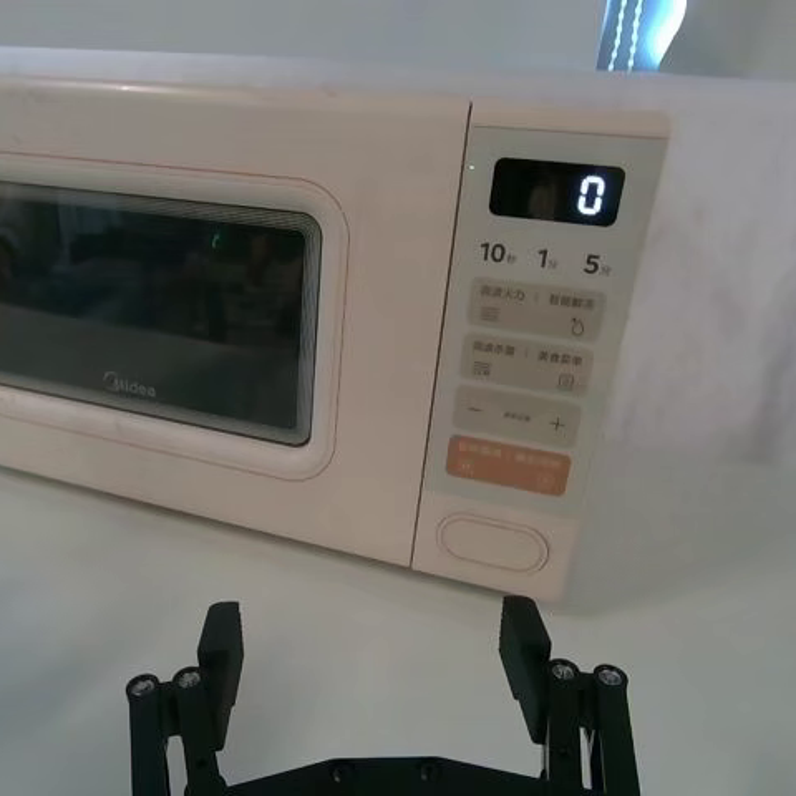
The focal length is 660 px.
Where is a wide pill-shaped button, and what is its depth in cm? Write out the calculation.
Location: (491, 541)
Edge pixels: (439, 532), (548, 554)
Span in pixels = √((548 − 439)² + (554 − 532)²) = 111 px
True span ≈ 5.6 cm
Distance from the camera = focal length × true span ÷ span in pixels = 660 × 5.6 ÷ 111 = 33.3 cm
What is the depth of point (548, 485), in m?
0.320
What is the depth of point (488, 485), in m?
0.330
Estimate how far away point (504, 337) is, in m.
0.302
